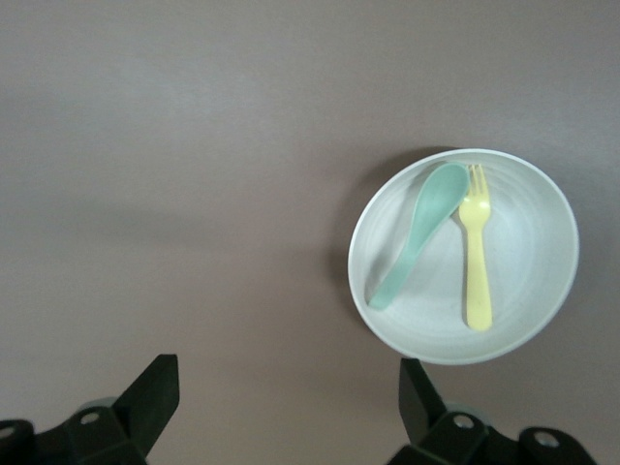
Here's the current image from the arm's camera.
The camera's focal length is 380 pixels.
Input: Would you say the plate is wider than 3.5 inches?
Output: Yes.
